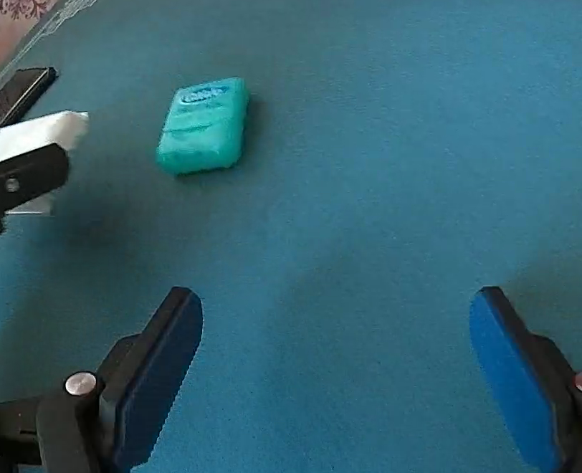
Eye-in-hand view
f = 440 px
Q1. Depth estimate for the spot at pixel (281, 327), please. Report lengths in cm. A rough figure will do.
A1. 15 cm

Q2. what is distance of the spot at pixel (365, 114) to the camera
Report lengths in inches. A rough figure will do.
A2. 8 in

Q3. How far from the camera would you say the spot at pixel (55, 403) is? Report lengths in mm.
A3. 71 mm

